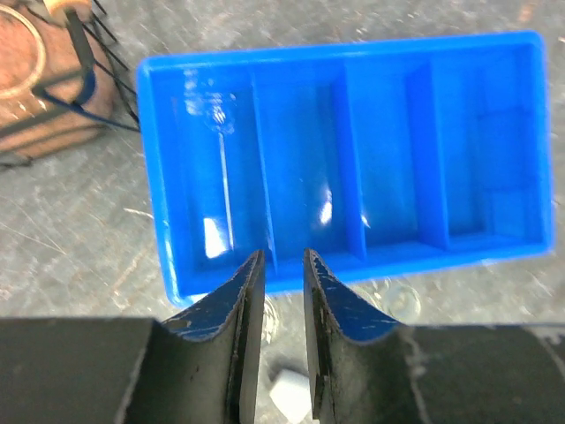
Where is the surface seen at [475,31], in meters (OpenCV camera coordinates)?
(0.208, -0.201, 0.378)

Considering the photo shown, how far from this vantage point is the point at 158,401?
0.037 meters

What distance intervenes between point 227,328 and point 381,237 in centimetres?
33.0

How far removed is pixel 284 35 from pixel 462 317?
37.1cm

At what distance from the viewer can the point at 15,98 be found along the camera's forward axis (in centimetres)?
24.1

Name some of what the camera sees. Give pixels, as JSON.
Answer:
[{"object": "thin glass rod", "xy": [226, 191]}]

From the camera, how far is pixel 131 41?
33.9 centimetres

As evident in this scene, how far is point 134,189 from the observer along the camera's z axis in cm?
34.9

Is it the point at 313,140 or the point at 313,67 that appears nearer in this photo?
the point at 313,67

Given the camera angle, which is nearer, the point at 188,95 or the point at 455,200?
the point at 188,95

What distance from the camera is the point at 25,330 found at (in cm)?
3.4

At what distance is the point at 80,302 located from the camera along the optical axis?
35.1 centimetres

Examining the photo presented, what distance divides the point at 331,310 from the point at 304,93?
310 millimetres

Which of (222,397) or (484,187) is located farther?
(484,187)

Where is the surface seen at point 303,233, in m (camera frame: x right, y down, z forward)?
(0.017, 0.021, 0.366)

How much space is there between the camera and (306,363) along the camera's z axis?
38.2 cm

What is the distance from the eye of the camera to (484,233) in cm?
38.1

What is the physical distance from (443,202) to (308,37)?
0.216 meters
